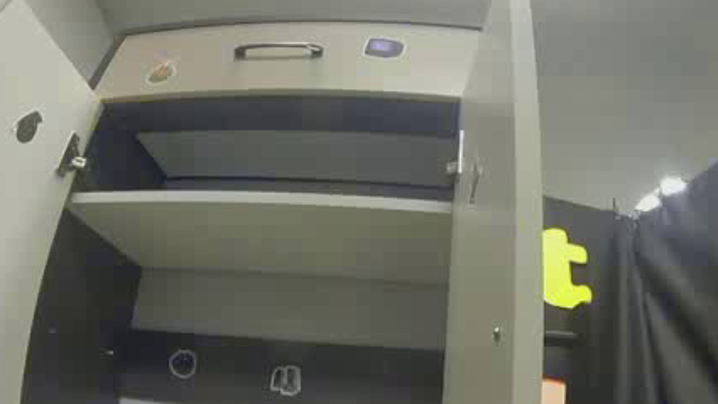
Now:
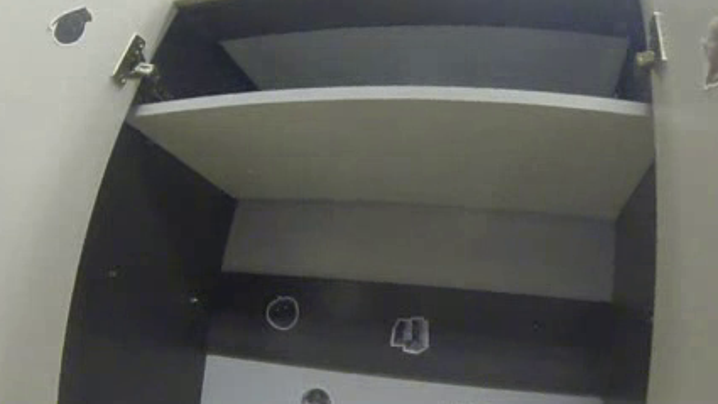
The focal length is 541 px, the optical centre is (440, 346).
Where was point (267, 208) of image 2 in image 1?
[168, 276]
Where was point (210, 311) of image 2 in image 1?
[122, 362]
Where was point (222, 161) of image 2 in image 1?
[135, 238]
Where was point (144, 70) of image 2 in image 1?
[79, 163]
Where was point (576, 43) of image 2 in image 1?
[413, 144]
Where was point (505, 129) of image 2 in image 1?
[350, 223]
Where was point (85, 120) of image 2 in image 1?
[37, 206]
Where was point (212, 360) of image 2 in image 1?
[125, 402]
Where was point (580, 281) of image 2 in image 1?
[418, 335]
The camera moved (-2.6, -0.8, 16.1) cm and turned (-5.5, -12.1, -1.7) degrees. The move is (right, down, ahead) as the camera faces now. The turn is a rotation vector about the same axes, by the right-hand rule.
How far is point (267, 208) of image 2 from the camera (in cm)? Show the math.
Same point in image 1: (168, 276)
Lens distortion: too large to triangulate
Estimated depth ≈ 65.8 cm
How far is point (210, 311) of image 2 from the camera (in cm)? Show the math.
Same point in image 1: (122, 362)
Lens distortion: too large to triangulate
Estimated depth ≈ 64.2 cm
